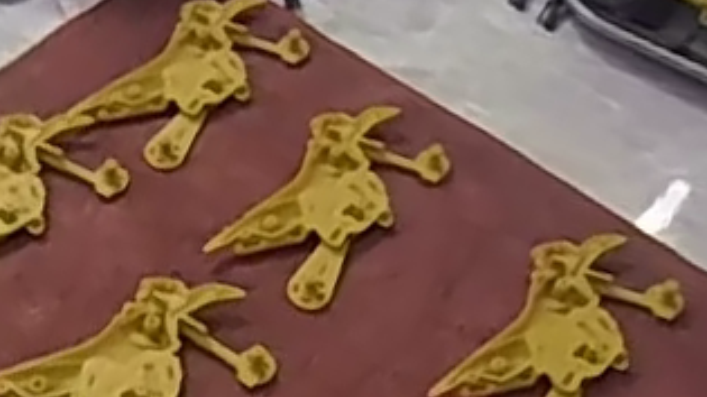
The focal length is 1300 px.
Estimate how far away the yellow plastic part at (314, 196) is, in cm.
52.2
